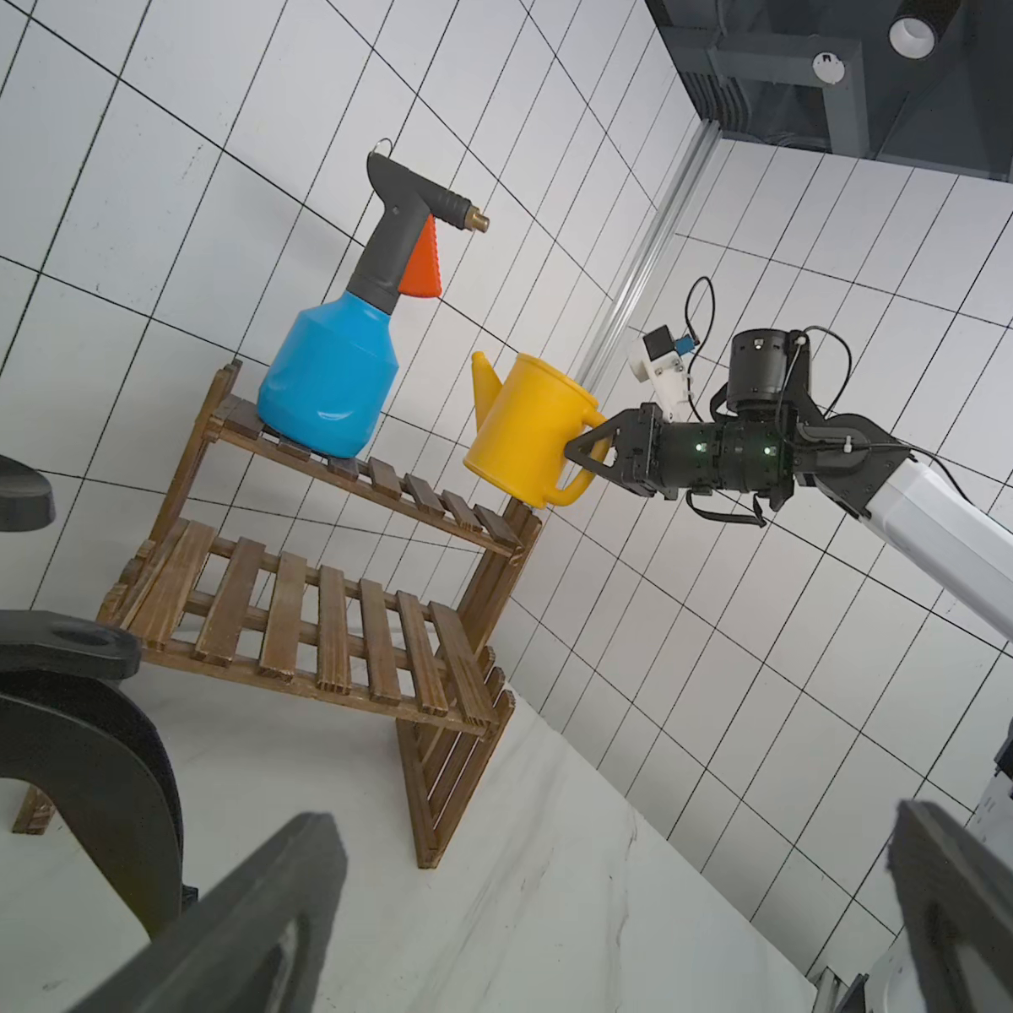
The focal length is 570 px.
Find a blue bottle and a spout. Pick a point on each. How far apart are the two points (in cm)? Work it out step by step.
Blue bottle: at (325, 388), depth ≈ 47.1 cm
Spout: at (489, 385), depth ≈ 54.7 cm
Offset across the image ≈ 12.4 cm
Depth offset = 54.7 - 47.1 = 7.6 cm
Distance = sqrt(offset across the image^2 + depth offset^2) = sqrt(12.4^2 + 7.6^2) = 14.5 cm
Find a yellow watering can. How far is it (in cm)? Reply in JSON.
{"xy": [533, 409], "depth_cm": 50.4}
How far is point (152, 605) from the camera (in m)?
0.386
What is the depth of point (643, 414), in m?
0.460
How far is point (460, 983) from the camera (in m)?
0.435
